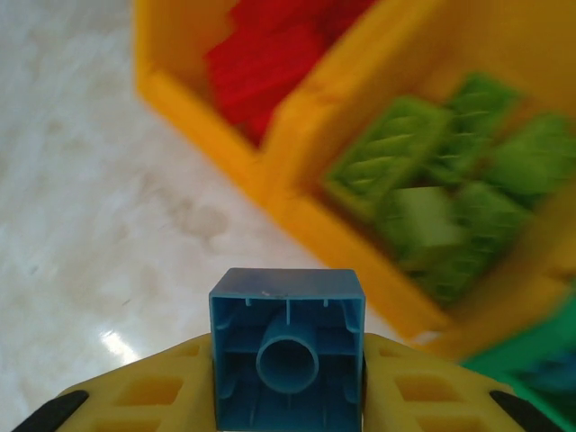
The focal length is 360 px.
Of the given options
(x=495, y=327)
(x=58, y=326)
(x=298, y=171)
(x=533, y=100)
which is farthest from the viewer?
(x=58, y=326)

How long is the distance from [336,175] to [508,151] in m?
0.088

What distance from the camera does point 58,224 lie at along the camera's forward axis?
0.255 meters

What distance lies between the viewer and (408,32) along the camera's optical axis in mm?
155

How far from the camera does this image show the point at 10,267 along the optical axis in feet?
0.830

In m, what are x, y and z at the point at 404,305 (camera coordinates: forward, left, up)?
(0.167, -0.055, -0.040)

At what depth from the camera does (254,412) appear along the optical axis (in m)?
0.082

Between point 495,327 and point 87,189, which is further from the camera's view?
point 87,189

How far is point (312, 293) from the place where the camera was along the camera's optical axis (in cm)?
8.0

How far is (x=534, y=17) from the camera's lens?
18.1 centimetres

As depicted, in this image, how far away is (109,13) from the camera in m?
0.291

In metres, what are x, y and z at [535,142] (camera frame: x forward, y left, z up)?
(0.177, -0.125, 0.039)

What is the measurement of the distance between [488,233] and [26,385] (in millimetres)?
299

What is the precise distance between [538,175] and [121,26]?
0.315 m

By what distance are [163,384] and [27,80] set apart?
1.068 ft

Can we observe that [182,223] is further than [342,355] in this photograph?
Yes

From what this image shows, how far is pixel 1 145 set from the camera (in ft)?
0.914

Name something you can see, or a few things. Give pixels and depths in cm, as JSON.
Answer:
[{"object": "blue lego", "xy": [288, 297], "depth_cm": 7.9}, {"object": "green bin", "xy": [531, 360], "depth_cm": 13.2}]
